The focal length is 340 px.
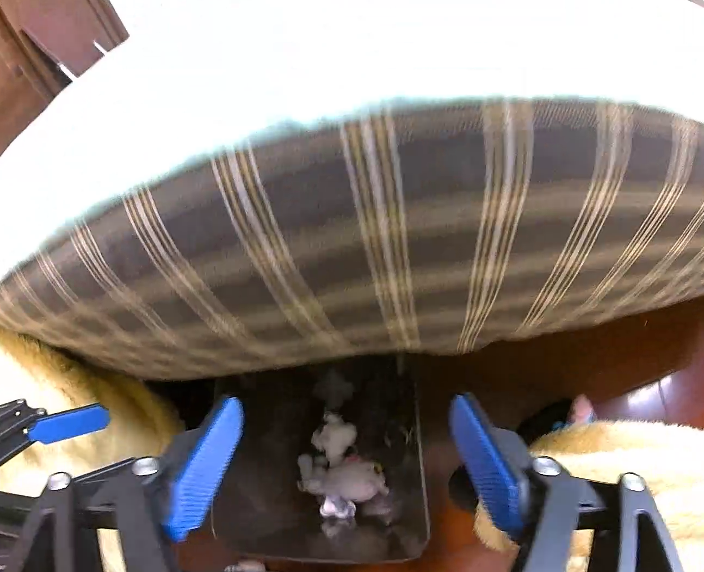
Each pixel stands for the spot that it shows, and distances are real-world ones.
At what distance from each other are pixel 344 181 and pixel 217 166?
38mm

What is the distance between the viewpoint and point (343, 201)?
3.92 inches

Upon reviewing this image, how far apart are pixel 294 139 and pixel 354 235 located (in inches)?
1.55

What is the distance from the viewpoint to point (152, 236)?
10.7cm

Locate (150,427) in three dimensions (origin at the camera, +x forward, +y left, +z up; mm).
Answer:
(345, 259, -177)

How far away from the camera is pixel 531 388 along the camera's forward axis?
15.37 inches

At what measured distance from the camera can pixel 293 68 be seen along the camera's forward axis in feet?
0.253

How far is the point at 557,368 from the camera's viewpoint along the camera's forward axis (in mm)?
397

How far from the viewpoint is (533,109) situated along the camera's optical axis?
0.072 metres

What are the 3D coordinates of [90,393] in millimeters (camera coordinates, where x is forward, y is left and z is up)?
(258, 274, -106)

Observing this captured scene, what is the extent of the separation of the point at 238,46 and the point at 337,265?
8.4 cm

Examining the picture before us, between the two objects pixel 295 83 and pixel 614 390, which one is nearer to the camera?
pixel 295 83

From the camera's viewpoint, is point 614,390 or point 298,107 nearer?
point 298,107

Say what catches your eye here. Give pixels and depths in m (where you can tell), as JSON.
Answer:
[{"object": "trash", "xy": [344, 479], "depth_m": 0.382}, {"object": "wooden floor", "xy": [671, 370]}]

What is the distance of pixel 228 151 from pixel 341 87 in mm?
36

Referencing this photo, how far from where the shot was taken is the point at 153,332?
16.5 centimetres

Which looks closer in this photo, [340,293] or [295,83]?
[295,83]

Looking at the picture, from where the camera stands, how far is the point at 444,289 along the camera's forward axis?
0.139 meters
